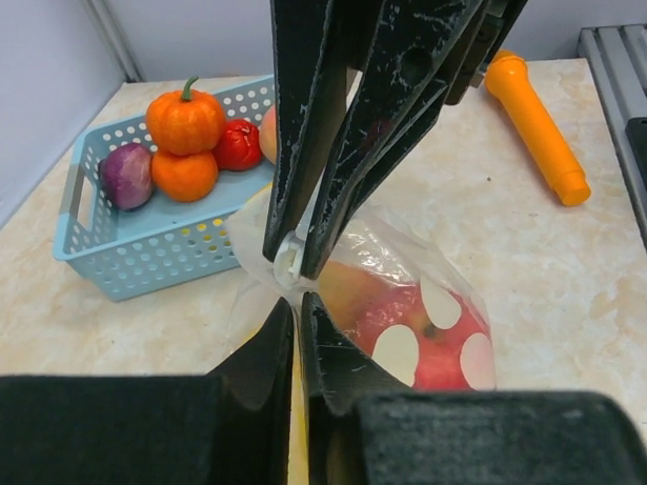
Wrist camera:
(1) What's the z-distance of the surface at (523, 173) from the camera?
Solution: About 0.480 m from the camera.
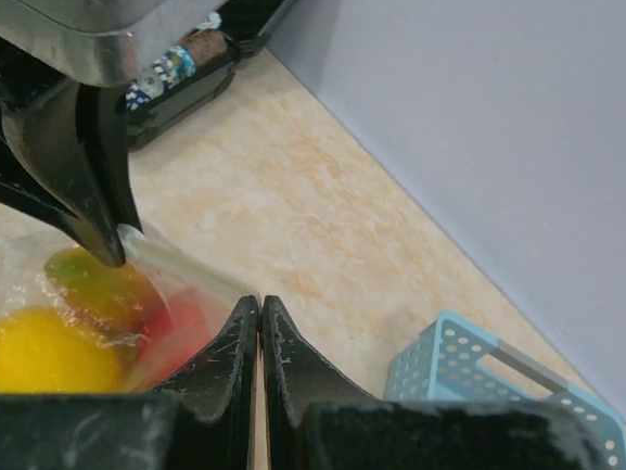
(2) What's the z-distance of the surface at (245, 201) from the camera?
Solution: About 0.504 m from the camera.
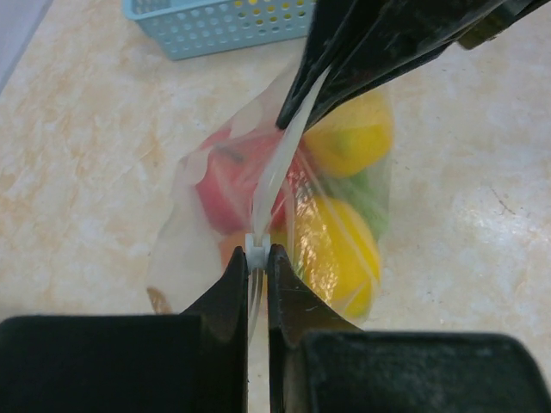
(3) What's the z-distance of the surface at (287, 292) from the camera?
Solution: About 0.097 m from the camera.
